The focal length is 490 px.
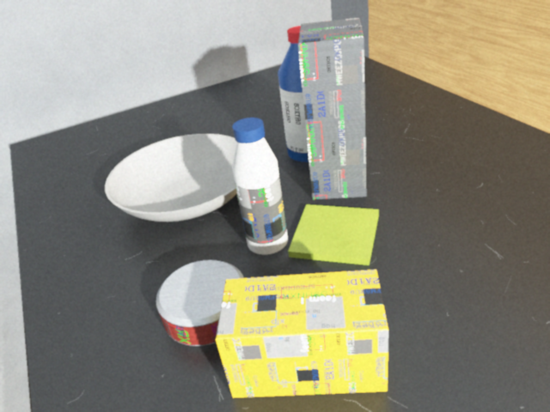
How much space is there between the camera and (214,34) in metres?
0.99

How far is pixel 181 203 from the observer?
25.03 inches

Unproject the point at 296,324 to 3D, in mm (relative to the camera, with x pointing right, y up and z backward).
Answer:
(15, -87, -358)

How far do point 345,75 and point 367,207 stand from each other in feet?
0.53

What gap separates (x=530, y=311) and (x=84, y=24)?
32.84 inches

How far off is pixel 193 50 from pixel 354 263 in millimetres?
655

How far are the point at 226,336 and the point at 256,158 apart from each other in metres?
0.19

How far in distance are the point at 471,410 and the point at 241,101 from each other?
0.66 m

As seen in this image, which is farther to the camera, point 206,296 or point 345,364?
point 206,296

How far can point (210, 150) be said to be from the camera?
702 millimetres

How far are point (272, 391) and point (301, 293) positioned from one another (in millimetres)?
85

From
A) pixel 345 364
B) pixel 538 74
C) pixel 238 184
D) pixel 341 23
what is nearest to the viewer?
pixel 345 364

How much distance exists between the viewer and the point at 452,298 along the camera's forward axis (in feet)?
1.50

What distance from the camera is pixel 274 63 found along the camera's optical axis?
1.08 meters

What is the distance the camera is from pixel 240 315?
0.37m

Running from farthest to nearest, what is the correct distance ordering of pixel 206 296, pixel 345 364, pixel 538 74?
pixel 538 74 > pixel 206 296 > pixel 345 364

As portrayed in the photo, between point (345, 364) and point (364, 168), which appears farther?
point (364, 168)

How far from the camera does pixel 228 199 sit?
58.6 centimetres

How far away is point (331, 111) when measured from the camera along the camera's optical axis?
0.54 metres

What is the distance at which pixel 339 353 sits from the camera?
362mm

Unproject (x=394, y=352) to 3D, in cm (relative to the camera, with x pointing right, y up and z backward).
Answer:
(10.2, -12.5, -41.7)

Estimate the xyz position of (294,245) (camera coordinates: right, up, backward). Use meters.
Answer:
(0.021, -0.044, -0.534)
